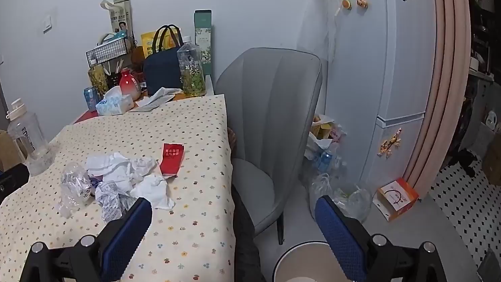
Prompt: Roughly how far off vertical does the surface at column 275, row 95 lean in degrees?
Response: 18 deg.

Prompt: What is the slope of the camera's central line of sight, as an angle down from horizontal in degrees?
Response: 32 deg.

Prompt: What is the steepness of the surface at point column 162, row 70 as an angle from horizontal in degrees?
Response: 84 deg.

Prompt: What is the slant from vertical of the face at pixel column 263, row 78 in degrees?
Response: 24 deg.

